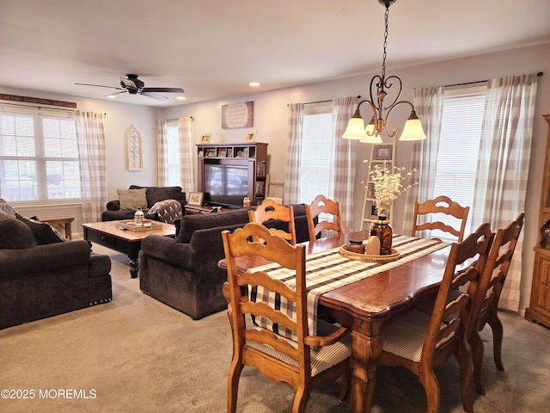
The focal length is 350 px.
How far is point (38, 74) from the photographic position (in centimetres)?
468

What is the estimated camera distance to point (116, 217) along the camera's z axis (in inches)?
229

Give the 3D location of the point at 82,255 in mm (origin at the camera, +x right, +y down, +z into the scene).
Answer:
(-1723, 434, 3104)

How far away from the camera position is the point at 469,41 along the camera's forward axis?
316cm

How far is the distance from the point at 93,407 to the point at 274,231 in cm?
153

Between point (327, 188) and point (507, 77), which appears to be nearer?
point (507, 77)

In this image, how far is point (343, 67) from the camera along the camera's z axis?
161 inches

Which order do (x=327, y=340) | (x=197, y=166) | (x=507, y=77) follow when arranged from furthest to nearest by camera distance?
(x=197, y=166) > (x=507, y=77) > (x=327, y=340)

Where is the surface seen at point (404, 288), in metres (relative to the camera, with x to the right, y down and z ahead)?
(0.64, 0.40, 1.71)

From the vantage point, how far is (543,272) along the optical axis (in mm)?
3016

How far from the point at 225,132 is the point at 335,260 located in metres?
4.53

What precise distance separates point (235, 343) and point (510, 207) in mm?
3004

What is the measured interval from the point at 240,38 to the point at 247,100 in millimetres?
2565

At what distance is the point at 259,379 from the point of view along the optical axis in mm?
2240

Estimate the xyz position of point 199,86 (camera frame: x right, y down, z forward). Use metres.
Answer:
(-1.14, -1.81, 5.25)

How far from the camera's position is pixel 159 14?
8.89 ft

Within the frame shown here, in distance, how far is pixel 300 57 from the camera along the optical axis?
12.2ft

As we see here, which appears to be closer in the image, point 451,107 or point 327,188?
point 451,107

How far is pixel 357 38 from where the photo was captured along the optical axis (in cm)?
312

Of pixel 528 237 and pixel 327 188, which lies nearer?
pixel 528 237

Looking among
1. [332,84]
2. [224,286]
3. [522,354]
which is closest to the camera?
[224,286]

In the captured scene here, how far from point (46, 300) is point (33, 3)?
2.34 meters

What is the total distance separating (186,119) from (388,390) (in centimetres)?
584
